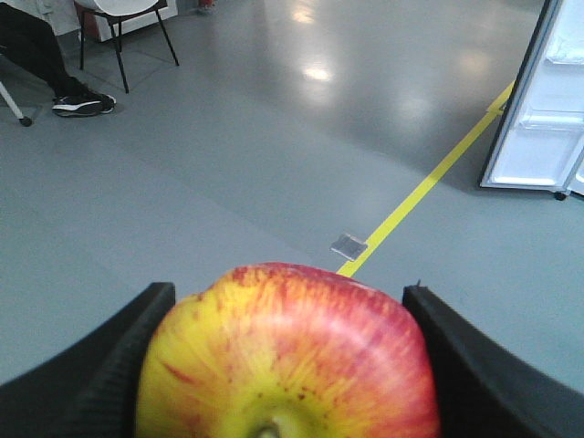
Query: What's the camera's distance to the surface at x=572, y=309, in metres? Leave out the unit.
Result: 1.57
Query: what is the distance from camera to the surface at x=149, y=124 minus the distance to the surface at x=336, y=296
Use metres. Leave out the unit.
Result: 2.36
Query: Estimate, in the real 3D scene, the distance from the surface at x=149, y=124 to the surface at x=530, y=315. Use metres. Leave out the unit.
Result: 2.00
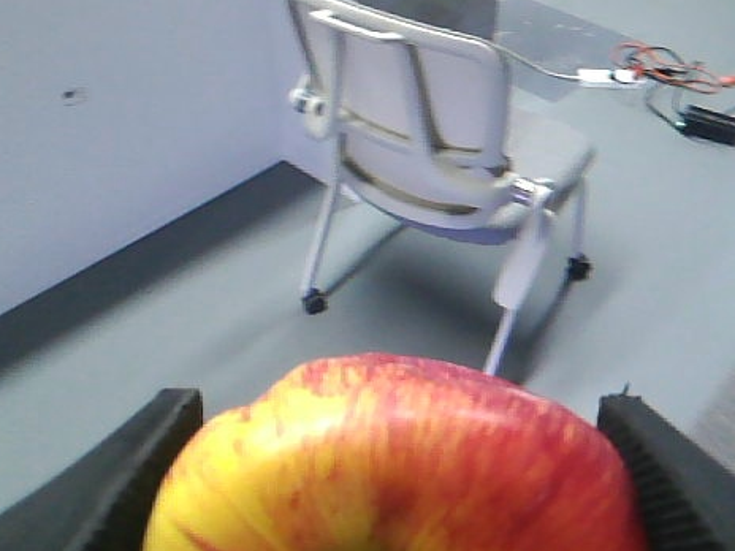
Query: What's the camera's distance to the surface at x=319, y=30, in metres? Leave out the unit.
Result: 1.27
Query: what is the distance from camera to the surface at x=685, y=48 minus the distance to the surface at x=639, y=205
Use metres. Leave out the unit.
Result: 0.64
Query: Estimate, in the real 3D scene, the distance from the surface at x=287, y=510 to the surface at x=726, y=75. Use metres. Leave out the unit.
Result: 2.89
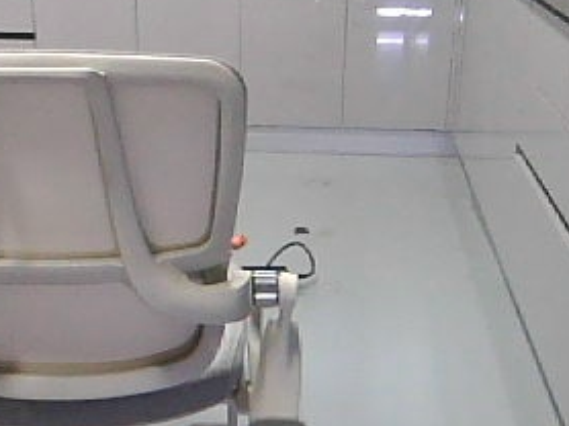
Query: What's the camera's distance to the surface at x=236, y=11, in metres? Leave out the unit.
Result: 3.70
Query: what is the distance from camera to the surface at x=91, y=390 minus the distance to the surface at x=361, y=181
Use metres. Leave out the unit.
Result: -2.29
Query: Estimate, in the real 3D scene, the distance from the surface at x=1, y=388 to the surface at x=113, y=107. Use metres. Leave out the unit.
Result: 0.39
